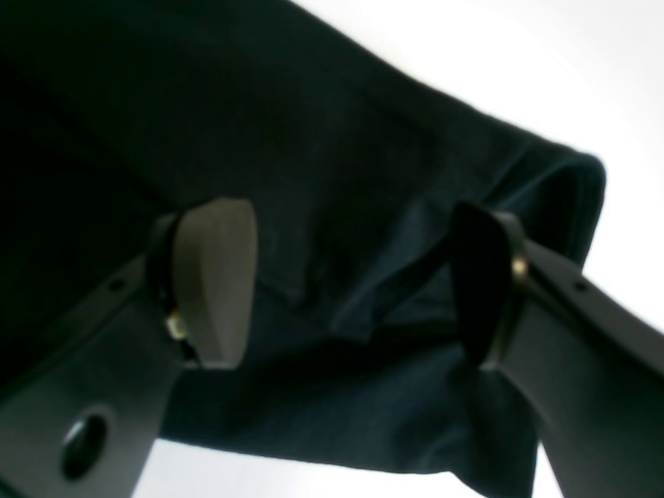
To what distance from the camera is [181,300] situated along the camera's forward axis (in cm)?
7.8

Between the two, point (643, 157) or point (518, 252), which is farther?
point (643, 157)

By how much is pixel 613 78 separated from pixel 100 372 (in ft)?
0.863

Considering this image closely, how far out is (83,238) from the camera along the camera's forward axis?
12.9cm

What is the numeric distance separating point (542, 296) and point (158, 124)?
128 mm

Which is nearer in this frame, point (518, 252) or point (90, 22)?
point (518, 252)

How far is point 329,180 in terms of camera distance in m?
0.147

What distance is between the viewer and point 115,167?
5.16 inches

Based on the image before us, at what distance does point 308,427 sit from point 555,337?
106mm

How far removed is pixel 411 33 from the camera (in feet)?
0.556

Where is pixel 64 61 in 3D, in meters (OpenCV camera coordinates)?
(-0.085, -0.060, 0.128)

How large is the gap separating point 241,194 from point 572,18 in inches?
7.64

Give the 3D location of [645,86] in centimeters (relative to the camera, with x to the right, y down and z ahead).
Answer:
(17.9, -9.3, 21.4)

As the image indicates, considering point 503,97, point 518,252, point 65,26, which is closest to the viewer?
point 518,252

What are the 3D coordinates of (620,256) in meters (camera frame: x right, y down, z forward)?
(0.161, 0.004, 0.210)

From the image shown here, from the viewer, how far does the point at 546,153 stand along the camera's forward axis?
122 millimetres

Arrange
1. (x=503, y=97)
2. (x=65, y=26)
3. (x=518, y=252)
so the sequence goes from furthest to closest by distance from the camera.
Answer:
(x=503, y=97), (x=65, y=26), (x=518, y=252)

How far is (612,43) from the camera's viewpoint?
20.5 centimetres

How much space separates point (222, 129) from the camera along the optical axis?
14.1 cm

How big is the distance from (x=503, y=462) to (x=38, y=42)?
22.7 cm

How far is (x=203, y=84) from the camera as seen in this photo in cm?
14.0

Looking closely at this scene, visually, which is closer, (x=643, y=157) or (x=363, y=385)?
(x=363, y=385)

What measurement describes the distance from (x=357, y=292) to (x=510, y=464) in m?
0.098
